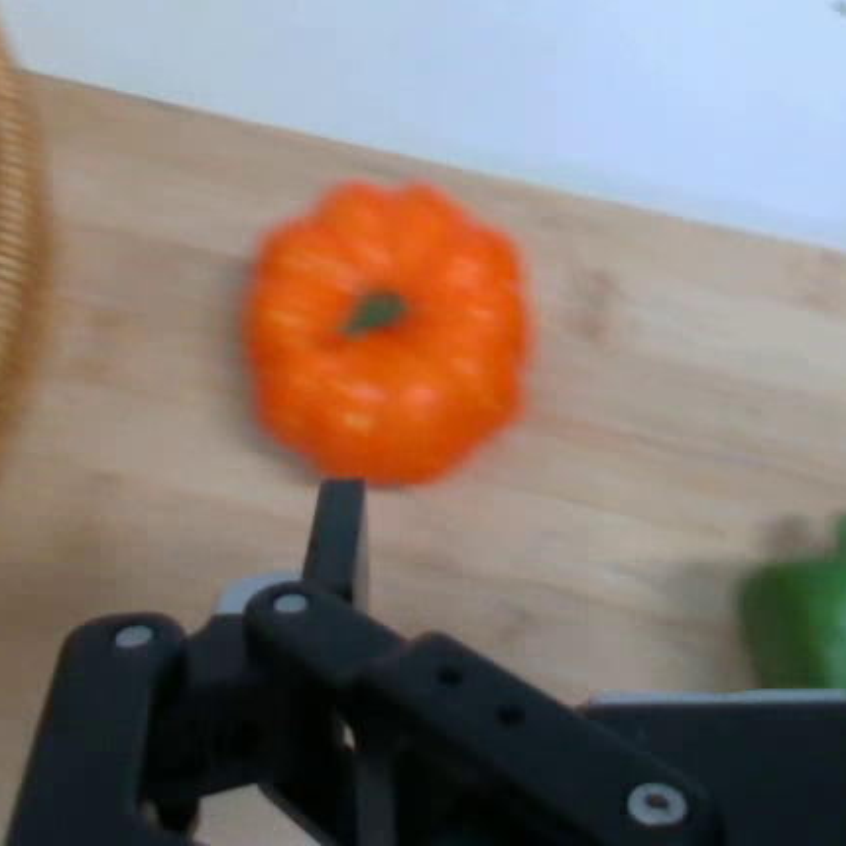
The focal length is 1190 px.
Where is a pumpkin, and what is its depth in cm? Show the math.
Position in the image: (386, 333)
Endpoints: (387, 187), (387, 484)
Span in pixels = 484 - 187 = 297 px
True span ≈ 7.9 cm
Distance from the camera = focal length × true span / span in pixels = 1190 × 7.9 / 297 = 31.7 cm
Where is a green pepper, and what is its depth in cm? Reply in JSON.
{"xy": [829, 624], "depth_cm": 26.4}
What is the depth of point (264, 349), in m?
0.307
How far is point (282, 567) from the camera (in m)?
0.337
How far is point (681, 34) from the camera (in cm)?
39.1
